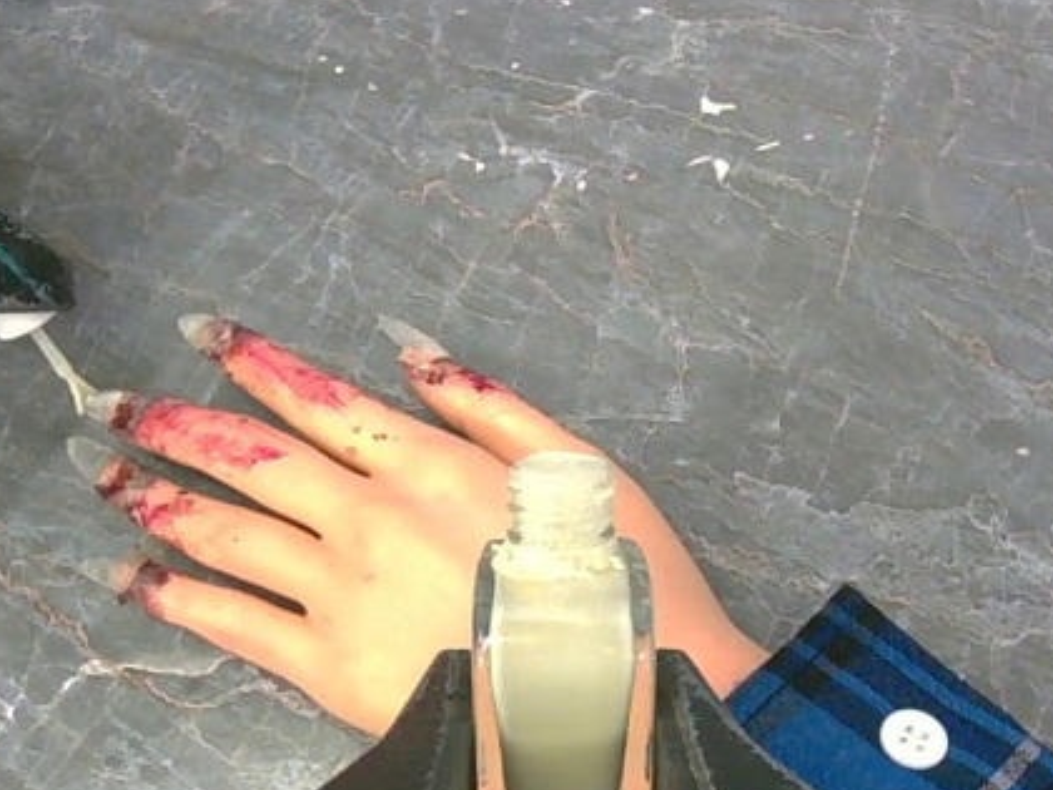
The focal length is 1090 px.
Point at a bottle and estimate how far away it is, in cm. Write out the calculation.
Location: (562, 633)
Endpoints: (475, 665), (653, 665)
Apparent size = 653 - 475 = 178 px
Actual size ≈ 2.1 cm
Depth = focal length × actual size / apparent size = 1090 × 2.1 / 178 = 12.9 cm
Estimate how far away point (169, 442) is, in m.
0.263
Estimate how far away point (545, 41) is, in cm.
34.6
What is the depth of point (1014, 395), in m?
0.293
